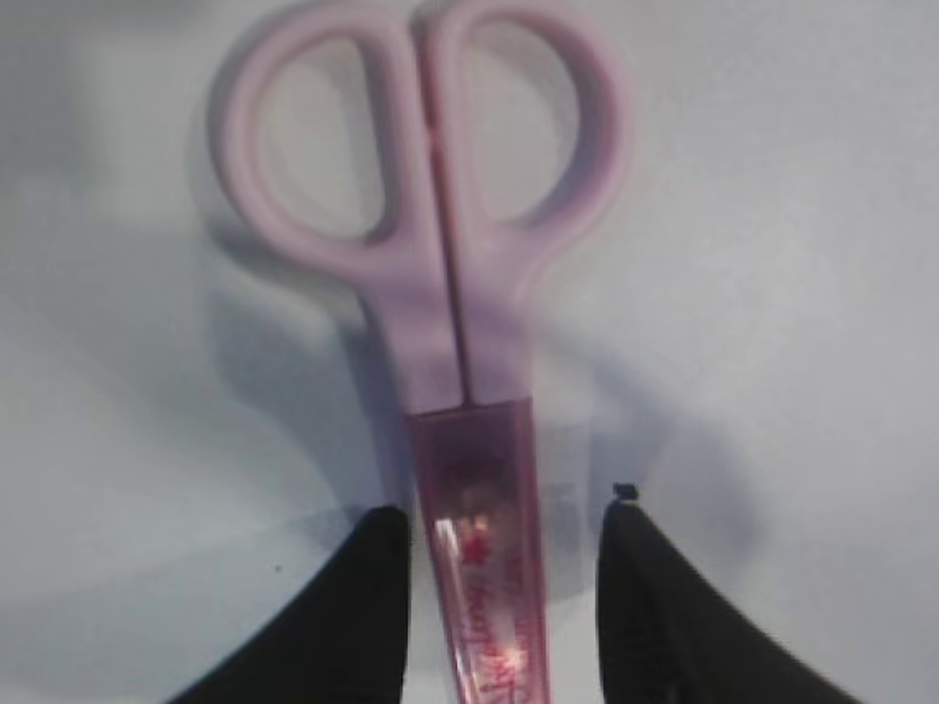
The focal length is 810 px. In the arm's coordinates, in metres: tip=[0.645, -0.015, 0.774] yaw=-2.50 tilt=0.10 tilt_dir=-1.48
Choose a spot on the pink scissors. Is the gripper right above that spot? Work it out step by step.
Pink scissors: pixel (441, 311)
Spot straight below the gripper: (504, 563)
Gap right in the image ≈ -0.010 m
Gap up in the image ≈ 0.039 m
Image right, in the arm's axes = (cos(yaw), sin(yaw)) = (cos(-2.50), sin(-2.50)) = (-0.801, -0.598)
Image up, in the arm's axes = (-sin(yaw), cos(yaw)) = (0.598, -0.801)
Move = gap right × image right + gap up × image up = -0.010 × (-0.801, -0.598) + 0.039 × (0.598, -0.801) = (0.031, -0.025) m
Goal = tip + move = (0.645, -0.015) + (0.031, -0.025) = (0.676, -0.040) m
Length of the move = √(0.031² + (-0.025)²) = 0.040 m
Lined up (within 0.02 m)? 0.040 ≥ 0.02, so no
